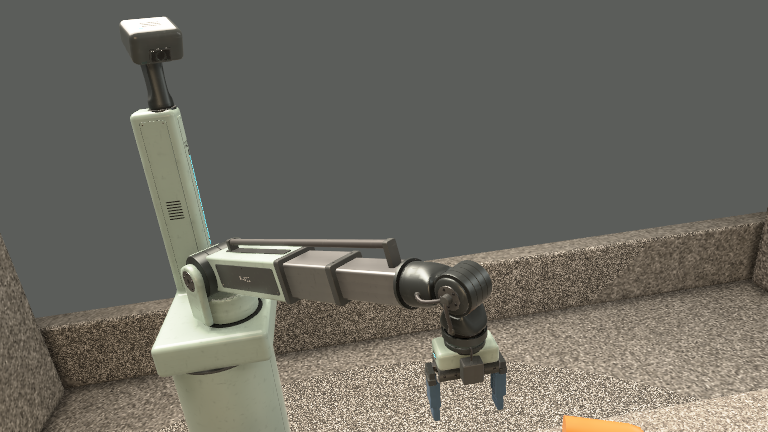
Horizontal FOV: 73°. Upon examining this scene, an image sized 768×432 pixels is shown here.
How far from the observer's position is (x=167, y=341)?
126.2 centimetres

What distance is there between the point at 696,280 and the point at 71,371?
3.206 meters

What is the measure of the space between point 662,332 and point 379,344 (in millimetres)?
1373

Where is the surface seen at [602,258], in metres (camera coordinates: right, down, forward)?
(1.118, 0.218, 2.653)

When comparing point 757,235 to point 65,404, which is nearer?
point 65,404

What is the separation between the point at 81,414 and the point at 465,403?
1706 mm

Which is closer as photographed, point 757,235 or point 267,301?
point 267,301

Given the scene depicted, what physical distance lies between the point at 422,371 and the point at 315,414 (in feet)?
1.710

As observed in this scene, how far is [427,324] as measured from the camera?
2.647 m

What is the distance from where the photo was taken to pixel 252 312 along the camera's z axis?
133.8 cm

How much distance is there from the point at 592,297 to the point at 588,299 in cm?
2.3

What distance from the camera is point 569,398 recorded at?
7.070ft

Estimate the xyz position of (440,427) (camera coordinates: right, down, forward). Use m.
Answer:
(0.226, 0.845, 2.071)

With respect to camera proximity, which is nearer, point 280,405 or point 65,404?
point 280,405

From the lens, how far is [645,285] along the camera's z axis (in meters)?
2.756

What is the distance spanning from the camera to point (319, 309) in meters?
2.524

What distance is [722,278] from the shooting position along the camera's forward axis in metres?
2.814

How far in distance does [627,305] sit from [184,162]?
235.3cm

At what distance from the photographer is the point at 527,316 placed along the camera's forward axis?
2717 millimetres

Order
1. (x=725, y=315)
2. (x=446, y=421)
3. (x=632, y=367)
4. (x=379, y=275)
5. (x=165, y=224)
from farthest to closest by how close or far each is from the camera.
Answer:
(x=725, y=315) > (x=632, y=367) > (x=446, y=421) > (x=165, y=224) > (x=379, y=275)

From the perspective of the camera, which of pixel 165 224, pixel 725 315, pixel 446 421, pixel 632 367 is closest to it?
pixel 165 224

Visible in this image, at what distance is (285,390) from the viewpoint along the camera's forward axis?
7.713 ft

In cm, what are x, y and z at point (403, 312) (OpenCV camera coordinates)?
(9.8, 48.4, 260.0)
